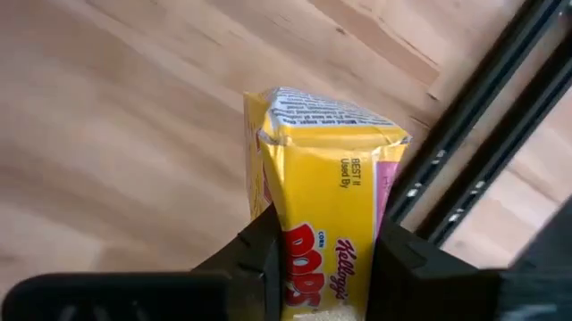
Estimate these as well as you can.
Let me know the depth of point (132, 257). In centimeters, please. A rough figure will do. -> 26 centimeters
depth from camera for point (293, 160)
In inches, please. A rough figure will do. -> 3 inches
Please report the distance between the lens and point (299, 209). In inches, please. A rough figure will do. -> 3 inches
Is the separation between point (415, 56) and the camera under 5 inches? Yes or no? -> no
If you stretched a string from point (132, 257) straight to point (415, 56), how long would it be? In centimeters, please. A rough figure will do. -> 31 centimeters
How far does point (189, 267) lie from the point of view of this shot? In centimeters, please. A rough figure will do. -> 27 centimeters
